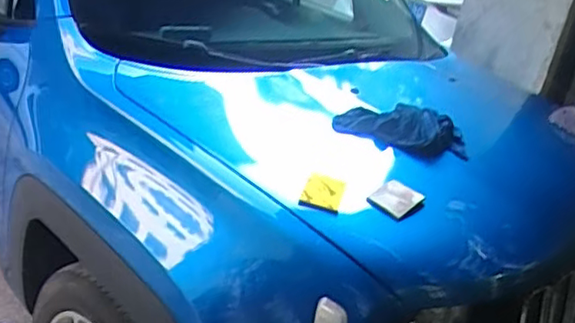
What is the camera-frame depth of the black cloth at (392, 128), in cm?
141.2
